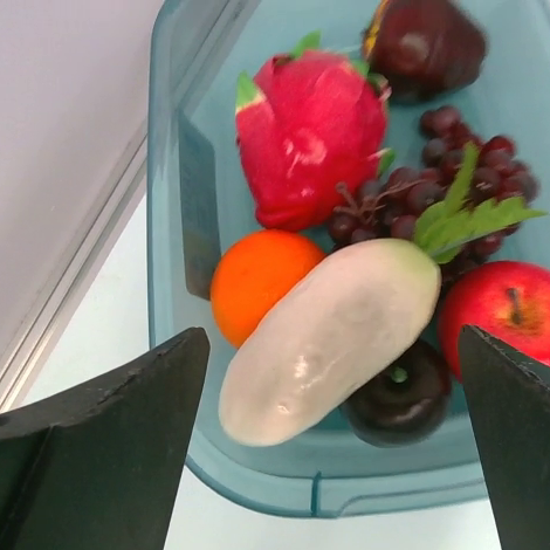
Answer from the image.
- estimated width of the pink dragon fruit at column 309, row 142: 8.6 cm.
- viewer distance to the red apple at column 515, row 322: 22.6 cm.
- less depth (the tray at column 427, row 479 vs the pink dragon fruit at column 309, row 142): The tray.
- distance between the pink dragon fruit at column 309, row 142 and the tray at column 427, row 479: 18.2 cm.
